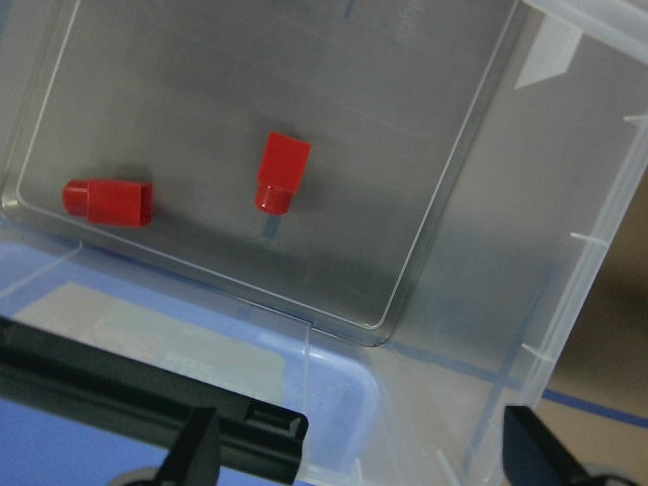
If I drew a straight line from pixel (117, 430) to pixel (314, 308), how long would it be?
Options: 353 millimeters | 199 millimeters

199 millimeters

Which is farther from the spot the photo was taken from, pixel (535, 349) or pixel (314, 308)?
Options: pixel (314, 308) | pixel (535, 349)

pixel (314, 308)

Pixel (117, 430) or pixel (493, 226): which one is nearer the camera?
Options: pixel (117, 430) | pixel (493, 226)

pixel (117, 430)

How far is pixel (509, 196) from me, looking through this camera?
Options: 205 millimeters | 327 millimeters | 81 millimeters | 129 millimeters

327 millimeters

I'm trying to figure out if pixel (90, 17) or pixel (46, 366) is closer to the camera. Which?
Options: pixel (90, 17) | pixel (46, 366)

pixel (46, 366)

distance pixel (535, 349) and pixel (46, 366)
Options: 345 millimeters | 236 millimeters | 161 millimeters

236 millimeters

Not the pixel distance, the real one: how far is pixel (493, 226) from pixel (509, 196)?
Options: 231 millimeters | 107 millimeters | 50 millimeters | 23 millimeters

23 millimeters

